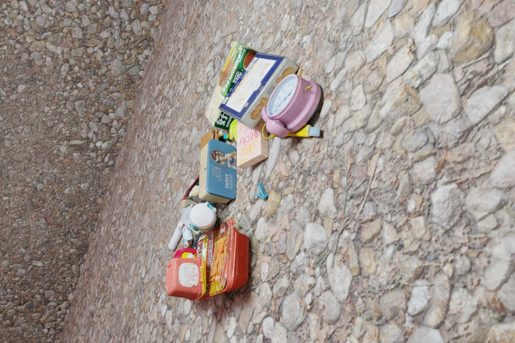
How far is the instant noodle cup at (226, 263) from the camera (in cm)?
100.6
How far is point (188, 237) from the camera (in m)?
1.334
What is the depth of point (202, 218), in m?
1.058
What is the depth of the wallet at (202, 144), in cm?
129.1
